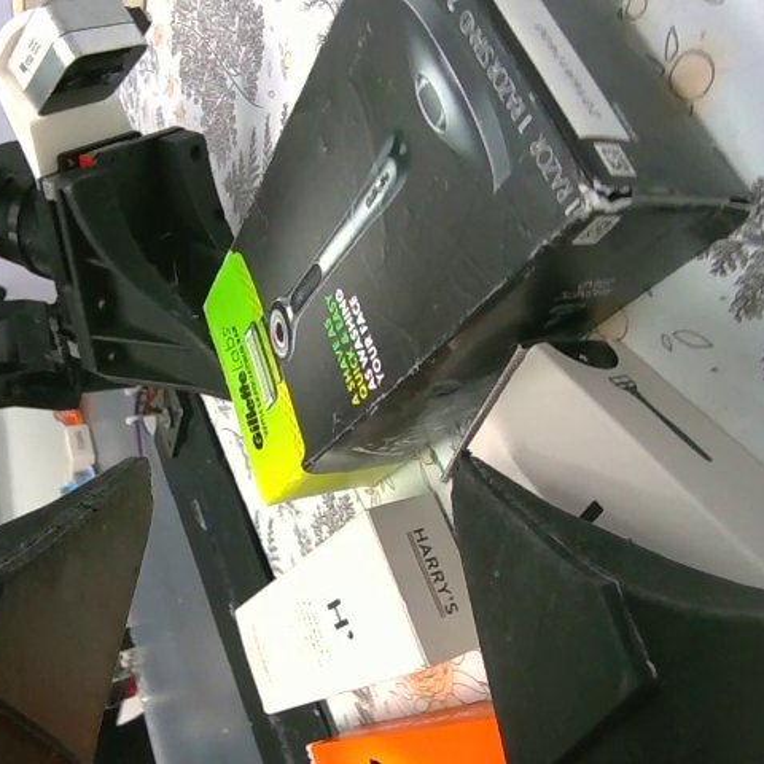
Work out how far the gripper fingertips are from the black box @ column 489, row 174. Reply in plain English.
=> The black box @ column 489, row 174 is located 7.7 centimetres from the end effector's fingertips.
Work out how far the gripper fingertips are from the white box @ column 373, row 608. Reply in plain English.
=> The white box @ column 373, row 608 is located 10.0 centimetres from the end effector's fingertips.
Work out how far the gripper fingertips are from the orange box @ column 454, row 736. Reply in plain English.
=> The orange box @ column 454, row 736 is located 12.4 centimetres from the end effector's fingertips.
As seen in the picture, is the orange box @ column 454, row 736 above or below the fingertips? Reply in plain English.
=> The orange box @ column 454, row 736 appears below the fingertips in the picture.
